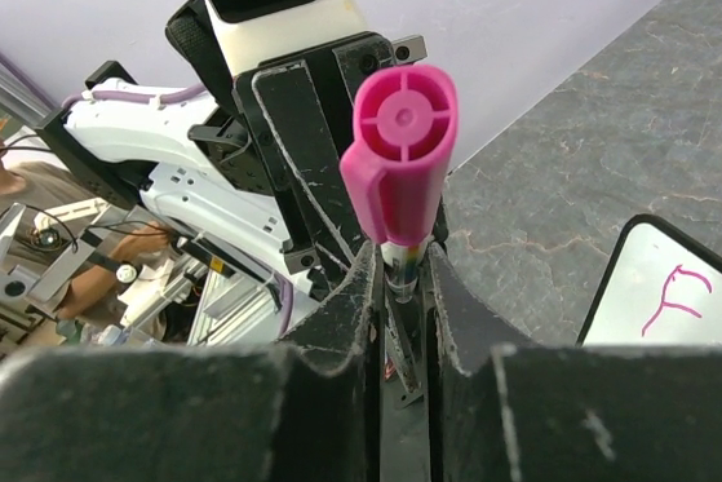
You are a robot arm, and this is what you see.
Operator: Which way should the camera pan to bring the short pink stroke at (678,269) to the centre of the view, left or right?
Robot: right
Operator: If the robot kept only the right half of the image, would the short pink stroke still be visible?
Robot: yes
